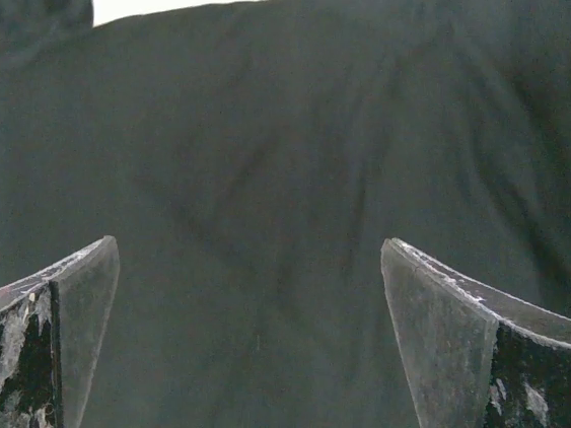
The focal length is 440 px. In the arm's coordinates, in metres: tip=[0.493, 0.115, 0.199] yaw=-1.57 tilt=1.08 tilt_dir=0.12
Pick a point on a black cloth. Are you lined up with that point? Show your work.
Black cloth: at (253, 136)
Where the gripper would land if lowered straight down: (308, 262)
Error right in the image ≈ -0.042 m
Error up in the image ≈ 0.097 m
Image right, in the arm's axes = (cos(yaw), sin(yaw)) = (cos(-1.57), sin(-1.57)) = (0.001, -1.000)
Image up, in the arm's axes = (-sin(yaw), cos(yaw)) = (1.000, 0.001)
Move = error right · image right + error up · image up = -0.042 · (0.001, -1.000) + 0.097 · (1.000, 0.001) = (0.097, 0.042) m
Target = tip + move = (0.493, 0.115) + (0.097, 0.042) = (0.590, 0.157) m
Distance to move = √(0.097² + 0.042²) = 0.106 m
Lined up (within 0.02 m)? 0.106 ≥ 0.02, so no
